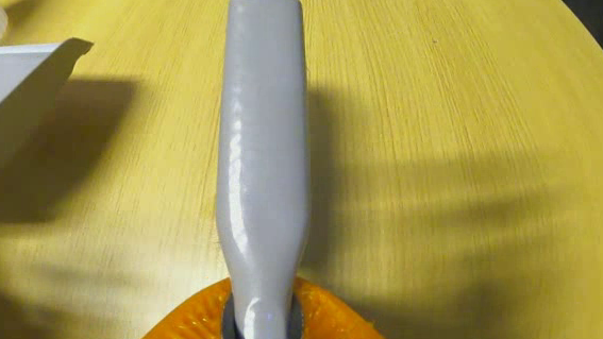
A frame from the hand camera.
Q: How far away does the small grey plastic broom at <263, 145> sit from the point where this was shot? Roughly is fine. Reply in plain English.
A: In this image, the depth of the small grey plastic broom at <263, 145> is roughly 4 inches.
Q: What's the z-distance of the spot at pixel <244, 258> from the camera? Roughly is fine. Reply in plain English.
A: Relative to the camera, the spot at pixel <244, 258> sits at a depth of 4 inches.
Q: what depth is the spot at pixel <220, 306> at
Roughly is fine. Reply in plain English.
A: The estimated depth of the spot at pixel <220, 306> from the camera is 4 inches.
Q: Could you check if the spot at pixel <294, 261> is closer to the camera than 8.9 inches? Yes or no?
A: Yes
Q: Where along the depth axis is the spot at pixel <206, 331>, counting from the camera? Roughly is fine. Reply in plain English.
A: Along the camera's viewing axis, the spot at pixel <206, 331> is 4 inches out.
Q: Compute the norm of the vector from the small grey plastic broom at <263, 145> to the spot at pixel <206, 331>. Roughly is fine. Reply in plain English.
A: The actual distance between the small grey plastic broom at <263, 145> and the spot at pixel <206, 331> is close to 3 inches.
Q: Camera distance of the spot at pixel <222, 323>? Roughly is fine. Reply in plain English.
A: The image puts the spot at pixel <222, 323> at a depth of 4 inches.
